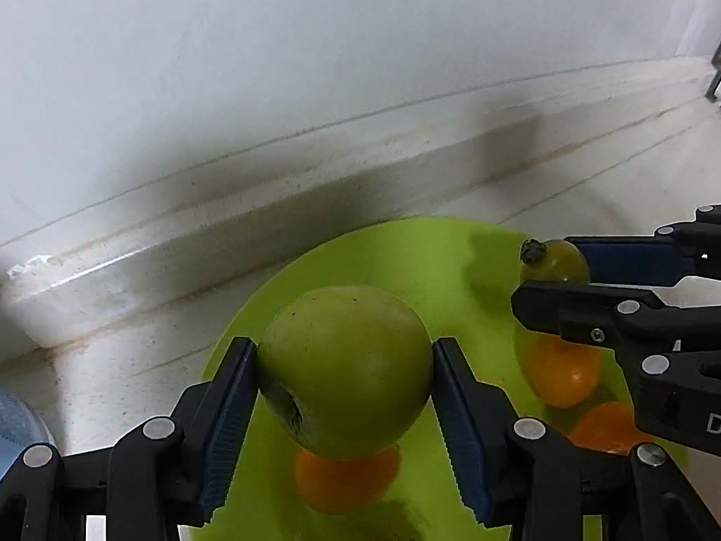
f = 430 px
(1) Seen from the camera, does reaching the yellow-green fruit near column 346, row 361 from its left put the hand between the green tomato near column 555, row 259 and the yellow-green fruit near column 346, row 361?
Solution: no
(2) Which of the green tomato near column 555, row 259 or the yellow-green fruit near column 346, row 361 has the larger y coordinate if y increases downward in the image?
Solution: the yellow-green fruit
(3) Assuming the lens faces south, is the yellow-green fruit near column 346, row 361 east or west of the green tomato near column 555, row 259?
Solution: east
